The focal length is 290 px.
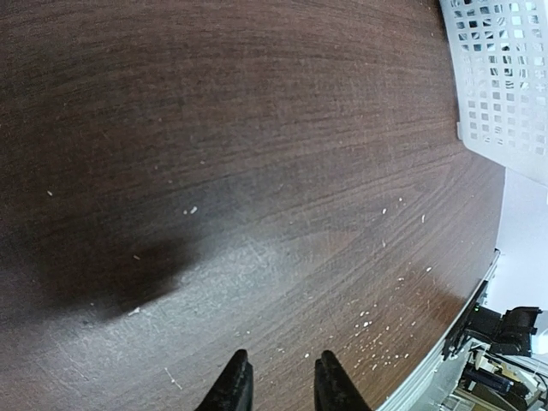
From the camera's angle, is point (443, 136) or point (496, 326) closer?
point (443, 136)

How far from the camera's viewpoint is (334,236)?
16.1 centimetres

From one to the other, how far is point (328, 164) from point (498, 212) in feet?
1.692

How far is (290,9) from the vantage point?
0.368ft

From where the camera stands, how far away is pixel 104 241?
9.0 cm

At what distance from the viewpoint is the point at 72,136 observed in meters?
0.076

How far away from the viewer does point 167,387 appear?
0.116 meters

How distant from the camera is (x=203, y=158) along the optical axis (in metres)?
0.107

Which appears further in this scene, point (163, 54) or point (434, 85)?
point (434, 85)

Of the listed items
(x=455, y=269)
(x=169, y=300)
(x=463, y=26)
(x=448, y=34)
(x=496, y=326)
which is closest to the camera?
(x=169, y=300)

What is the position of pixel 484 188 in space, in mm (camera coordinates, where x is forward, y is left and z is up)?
(349, -297, 38)

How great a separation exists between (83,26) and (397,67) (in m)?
0.180

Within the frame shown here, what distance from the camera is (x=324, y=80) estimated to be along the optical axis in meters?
0.133

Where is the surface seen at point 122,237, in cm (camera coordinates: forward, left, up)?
(9.4, 5.8, -0.8)

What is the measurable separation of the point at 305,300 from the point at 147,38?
0.489 feet

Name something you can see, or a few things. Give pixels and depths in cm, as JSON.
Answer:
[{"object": "brown counter", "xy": [257, 128], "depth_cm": 11.8}]

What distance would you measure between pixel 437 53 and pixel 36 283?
1.006 feet

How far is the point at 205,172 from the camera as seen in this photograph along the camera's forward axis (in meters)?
0.109
